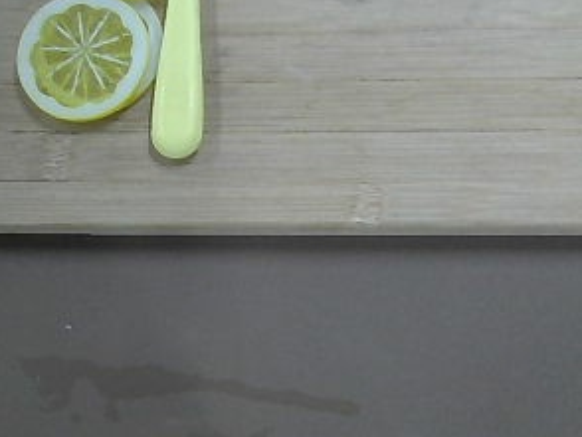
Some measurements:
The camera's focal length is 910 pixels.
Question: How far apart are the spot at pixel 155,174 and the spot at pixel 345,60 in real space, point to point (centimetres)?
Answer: 9.5cm

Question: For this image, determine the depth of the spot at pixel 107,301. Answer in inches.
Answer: 15.6in

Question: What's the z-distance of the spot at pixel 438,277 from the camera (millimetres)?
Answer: 400mm

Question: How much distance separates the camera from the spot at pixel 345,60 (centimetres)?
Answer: 40.4cm

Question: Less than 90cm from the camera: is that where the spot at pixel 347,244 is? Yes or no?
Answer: Yes

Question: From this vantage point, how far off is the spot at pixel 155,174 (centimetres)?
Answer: 39.2cm

